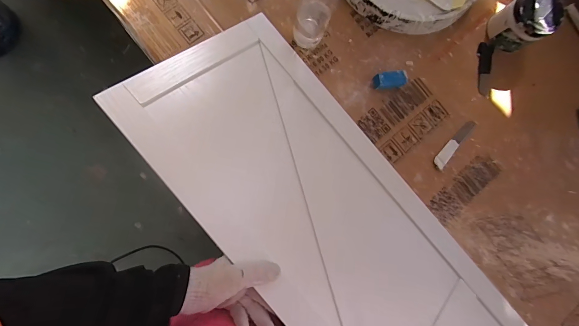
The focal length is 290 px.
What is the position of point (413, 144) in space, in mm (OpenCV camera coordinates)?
(228, -35, 533)

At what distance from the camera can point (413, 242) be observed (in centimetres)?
48.7

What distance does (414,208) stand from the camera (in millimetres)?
498

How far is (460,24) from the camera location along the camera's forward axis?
1.907 feet

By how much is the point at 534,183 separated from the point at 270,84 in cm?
53.0

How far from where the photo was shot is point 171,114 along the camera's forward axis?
16.50 inches

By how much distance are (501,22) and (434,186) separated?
333 millimetres

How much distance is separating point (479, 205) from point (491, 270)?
122 mm

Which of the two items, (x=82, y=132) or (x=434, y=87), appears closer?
(x=434, y=87)

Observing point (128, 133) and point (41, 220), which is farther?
point (41, 220)

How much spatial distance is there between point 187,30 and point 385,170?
41.4cm

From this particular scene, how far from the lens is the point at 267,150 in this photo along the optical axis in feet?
1.500

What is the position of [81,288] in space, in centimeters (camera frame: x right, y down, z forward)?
(-20.8, 12.6, 29.1)

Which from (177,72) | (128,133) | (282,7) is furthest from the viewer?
(282,7)

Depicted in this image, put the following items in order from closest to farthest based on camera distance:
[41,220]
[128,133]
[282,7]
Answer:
[128,133] → [282,7] → [41,220]

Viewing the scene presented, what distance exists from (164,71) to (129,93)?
0.057 metres

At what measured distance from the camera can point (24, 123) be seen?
1.197 metres

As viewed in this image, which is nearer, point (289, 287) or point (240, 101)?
point (289, 287)

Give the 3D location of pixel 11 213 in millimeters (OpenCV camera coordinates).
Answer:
(-1101, 200, 1151)

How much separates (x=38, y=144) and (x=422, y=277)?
4.836ft

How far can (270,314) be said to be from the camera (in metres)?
0.390

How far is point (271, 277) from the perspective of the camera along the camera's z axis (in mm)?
363

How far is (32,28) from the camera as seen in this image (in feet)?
3.833
